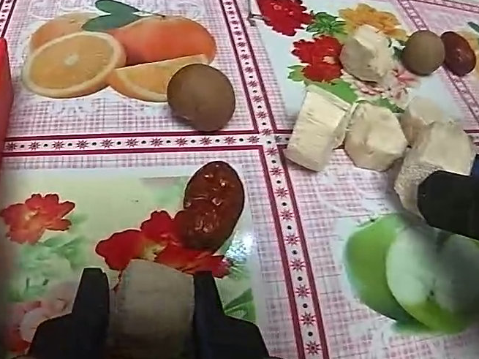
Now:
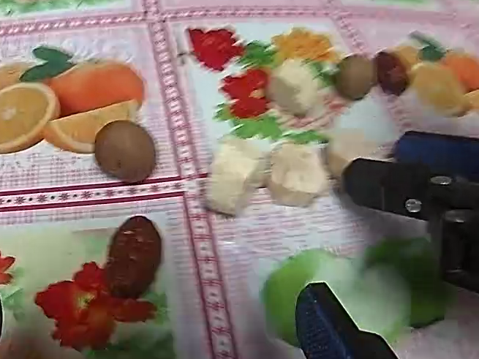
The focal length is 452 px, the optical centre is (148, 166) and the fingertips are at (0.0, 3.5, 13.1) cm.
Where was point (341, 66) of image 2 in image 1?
[407, 43]
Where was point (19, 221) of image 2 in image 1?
[81, 165]
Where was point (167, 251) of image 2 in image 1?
[246, 203]
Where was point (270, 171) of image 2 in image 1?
[351, 130]
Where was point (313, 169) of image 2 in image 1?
[393, 131]
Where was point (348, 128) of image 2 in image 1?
[421, 98]
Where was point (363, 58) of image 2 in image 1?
[432, 33]
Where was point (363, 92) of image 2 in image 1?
[430, 69]
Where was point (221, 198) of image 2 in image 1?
[308, 149]
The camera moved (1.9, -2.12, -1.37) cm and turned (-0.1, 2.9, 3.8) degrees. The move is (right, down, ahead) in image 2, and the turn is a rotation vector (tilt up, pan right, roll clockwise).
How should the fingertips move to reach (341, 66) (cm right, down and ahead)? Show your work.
In image 1: (407, 43)
Lens distortion: too large to triangulate
Estimated depth: about 21.4 cm
Right of the camera: about 10.0 cm
Down from the camera: about -5.1 cm
From the fingertips = (right, down, depth) - fingertips = (10.0, -5.1, 21.4) - (0.0, 3.5, 13.1) = (10.0, -8.6, 8.3) cm
Between the fingers? no
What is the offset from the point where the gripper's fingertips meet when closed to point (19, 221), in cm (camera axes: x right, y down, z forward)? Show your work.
In image 1: (81, 165)
Lens distortion: small
Without the rotation = (81, 165) rotated by (0.1, -2.9, -3.8) degrees = (57, 169)
Parallax in y = 169 - 221 = -52 px
Pixels from centre = 169 - 166 = 3 px
Depth = (focal length * move down - pixels from centre * move ahead) / parallax = (452 * (-2.12) - 3 * (-1.37)) / (-52) = (-958.24 - (-4.11)) / (-52) = -954.13 / (-52) = 18.3 cm
Right of the camera: about -5.4 cm
Down from the camera: about 2.3 cm
From the fingertips = (right, down, depth) - fingertips = (-5.4, 2.3, 18.3) - (0.0, 3.5, 13.1) = (-5.4, -1.2, 5.2) cm
Between the fingers? no
